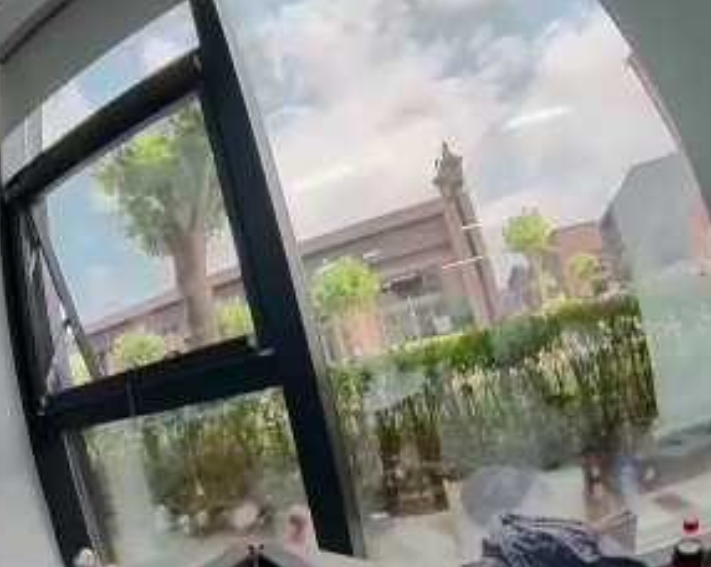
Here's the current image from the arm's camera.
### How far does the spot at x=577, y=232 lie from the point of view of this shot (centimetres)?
70.8 cm

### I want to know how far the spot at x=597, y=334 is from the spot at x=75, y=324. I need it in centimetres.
137.6 cm

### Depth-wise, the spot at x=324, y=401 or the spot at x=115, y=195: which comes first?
the spot at x=324, y=401

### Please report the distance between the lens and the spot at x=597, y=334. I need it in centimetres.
69.9 cm

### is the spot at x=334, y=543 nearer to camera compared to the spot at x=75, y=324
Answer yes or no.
yes

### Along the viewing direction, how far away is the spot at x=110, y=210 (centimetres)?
97.5 cm

